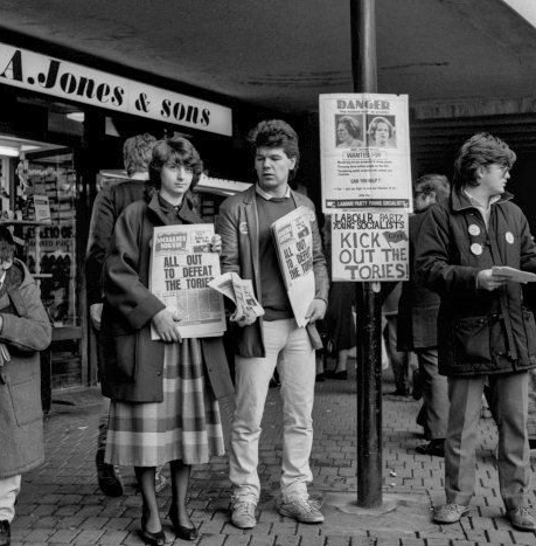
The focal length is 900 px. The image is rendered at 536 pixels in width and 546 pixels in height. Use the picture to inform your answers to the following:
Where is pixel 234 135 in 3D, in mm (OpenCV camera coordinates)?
(-424, -1727, 11301)

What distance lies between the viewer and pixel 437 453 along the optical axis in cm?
641

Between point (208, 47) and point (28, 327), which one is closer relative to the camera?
point (28, 327)

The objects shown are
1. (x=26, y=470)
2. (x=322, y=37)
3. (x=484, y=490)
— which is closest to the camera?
(x=26, y=470)

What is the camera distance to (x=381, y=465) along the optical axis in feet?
16.4

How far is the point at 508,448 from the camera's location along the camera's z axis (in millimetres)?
4749

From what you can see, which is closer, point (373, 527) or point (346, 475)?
point (373, 527)

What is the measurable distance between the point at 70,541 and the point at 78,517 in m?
0.40

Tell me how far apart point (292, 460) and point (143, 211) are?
154 cm

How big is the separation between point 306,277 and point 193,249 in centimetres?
70

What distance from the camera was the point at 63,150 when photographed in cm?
899

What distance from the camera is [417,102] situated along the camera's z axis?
1196 cm

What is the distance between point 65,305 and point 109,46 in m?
2.69

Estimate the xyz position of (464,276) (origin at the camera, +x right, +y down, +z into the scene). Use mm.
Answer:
(988, 18, 4535)

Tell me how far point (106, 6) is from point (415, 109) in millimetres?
5945

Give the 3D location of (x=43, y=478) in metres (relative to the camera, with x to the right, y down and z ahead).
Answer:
(-1.42, 1.30, 5.77)

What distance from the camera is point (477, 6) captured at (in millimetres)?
7062

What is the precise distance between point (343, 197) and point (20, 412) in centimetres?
204

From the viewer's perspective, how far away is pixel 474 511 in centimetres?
499

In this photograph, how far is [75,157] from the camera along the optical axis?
30.0 feet

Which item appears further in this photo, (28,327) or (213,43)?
(213,43)

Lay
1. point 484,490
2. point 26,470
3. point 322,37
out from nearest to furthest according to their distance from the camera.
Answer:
1. point 26,470
2. point 484,490
3. point 322,37

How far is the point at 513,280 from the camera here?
4.38 m
